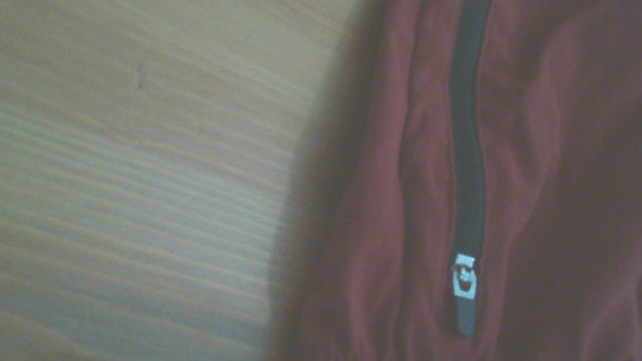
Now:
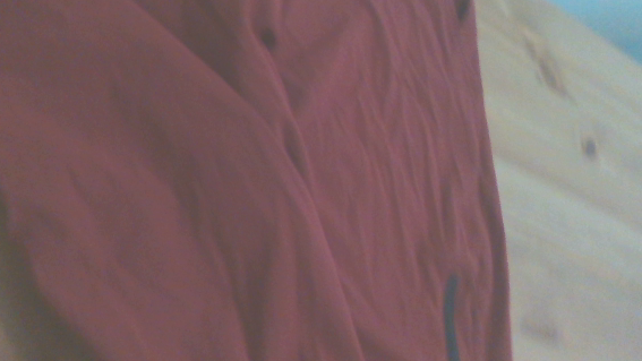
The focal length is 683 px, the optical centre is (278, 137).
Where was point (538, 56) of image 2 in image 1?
out of view
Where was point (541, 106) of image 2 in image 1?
out of view
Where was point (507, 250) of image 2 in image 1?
out of view
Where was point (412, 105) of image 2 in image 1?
out of view
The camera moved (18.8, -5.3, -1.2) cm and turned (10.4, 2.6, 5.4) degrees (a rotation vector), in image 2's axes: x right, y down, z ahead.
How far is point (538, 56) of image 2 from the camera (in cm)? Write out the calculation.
Match in image 1: out of view, so can't triangulate
Estimated depth ≈ 54.2 cm
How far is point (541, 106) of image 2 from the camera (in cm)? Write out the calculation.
Match in image 1: out of view, so can't triangulate
Estimated depth ≈ 52.0 cm
